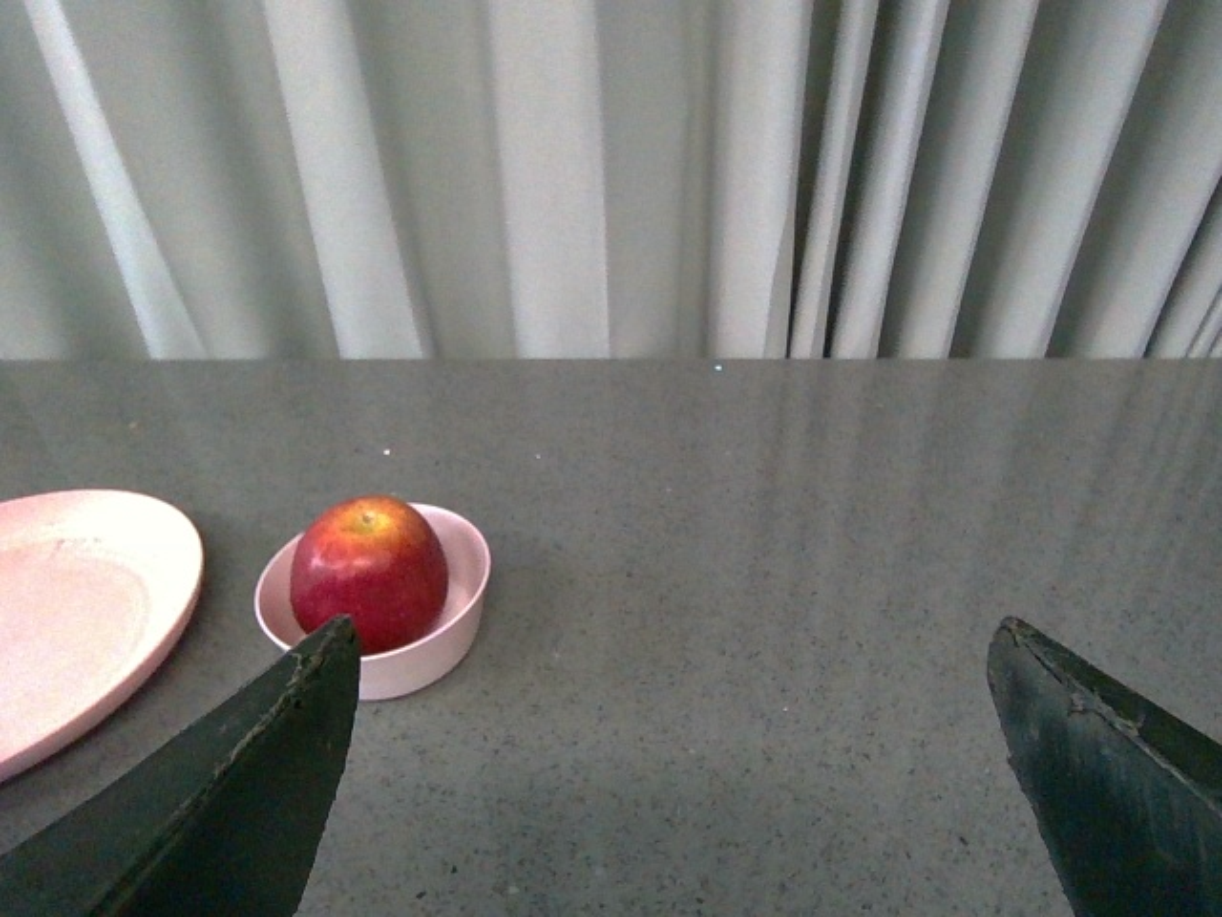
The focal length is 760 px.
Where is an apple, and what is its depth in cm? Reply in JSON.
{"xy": [367, 562], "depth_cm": 36.3}
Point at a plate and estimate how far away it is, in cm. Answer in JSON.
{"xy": [100, 564], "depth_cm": 46.1}
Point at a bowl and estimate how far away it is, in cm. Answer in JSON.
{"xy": [392, 673], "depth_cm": 36.8}
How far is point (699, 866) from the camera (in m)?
0.309
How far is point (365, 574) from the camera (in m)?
0.362
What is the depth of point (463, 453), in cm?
57.9
